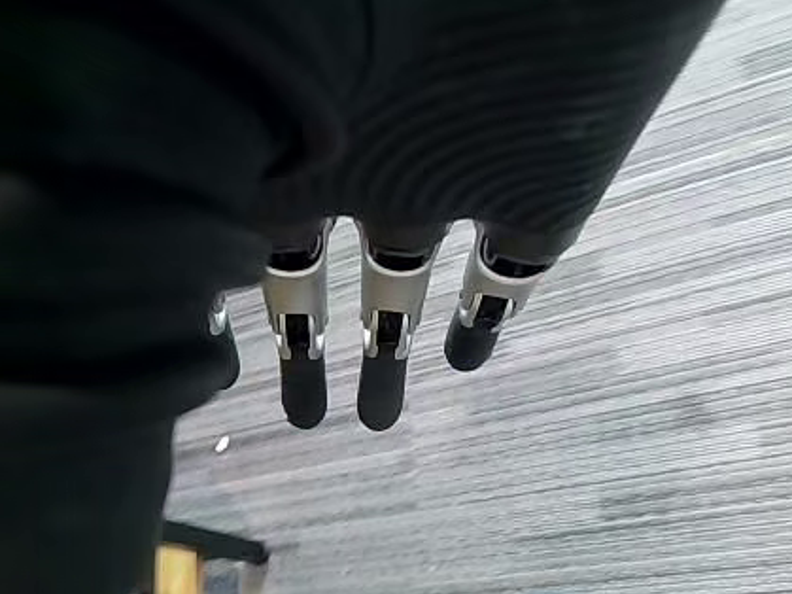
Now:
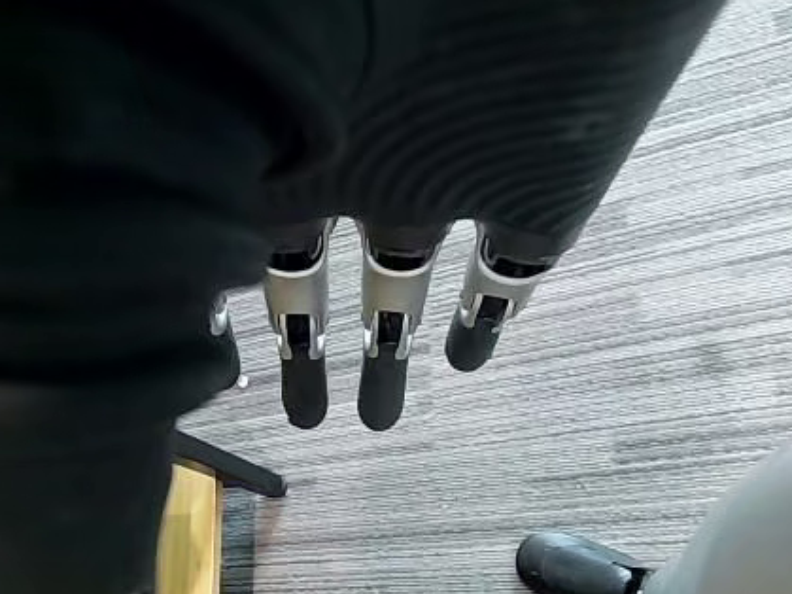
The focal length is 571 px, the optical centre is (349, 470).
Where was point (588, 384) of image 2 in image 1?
[570, 439]
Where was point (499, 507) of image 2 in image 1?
[488, 569]
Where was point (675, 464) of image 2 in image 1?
[663, 519]
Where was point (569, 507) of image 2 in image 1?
[558, 567]
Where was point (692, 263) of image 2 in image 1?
[668, 314]
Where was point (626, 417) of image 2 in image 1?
[610, 471]
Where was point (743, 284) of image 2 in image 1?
[721, 333]
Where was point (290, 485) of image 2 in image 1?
[272, 550]
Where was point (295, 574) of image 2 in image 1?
out of view
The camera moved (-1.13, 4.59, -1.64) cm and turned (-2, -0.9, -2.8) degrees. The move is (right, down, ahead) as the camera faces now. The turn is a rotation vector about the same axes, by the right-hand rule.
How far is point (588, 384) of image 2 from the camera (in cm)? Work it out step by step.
Same point in image 1: (570, 439)
Lens distortion: small
Corrected for the turn = (570, 439) rotated by (2, 0.9, 2.8) degrees = (583, 430)
Shift in y = 430 − 384 = 46 px
Pixels from centre = 430 − 470 = -40 px
Depth = (focal length × move down − pixels from centre × move ahead) / shift = (571 × 4.59 − (-40) × (-1.64)) / 46 = (2620.89 − 65.6) / 46 = 2555.29 / 46 = 55.5 cm
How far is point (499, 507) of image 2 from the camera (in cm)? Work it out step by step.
Same point in image 1: (488, 569)
Lens distortion: small
Corrected for the turn = (488, 569) rotated by (2, 0.9, 2.8) degrees = (492, 556)
Shift in y = 556 − 507 = 49 px
Pixels from centre = 556 − 470 = 86 px
Depth = (focal length × move down − pixels from centre × move ahead) / shift = (571 × 4.59 − 86 × (-1.64)) / 49 = (2620.89 − (-141.04)) / 49 = 2761.93 / 49 = 56.4 cm
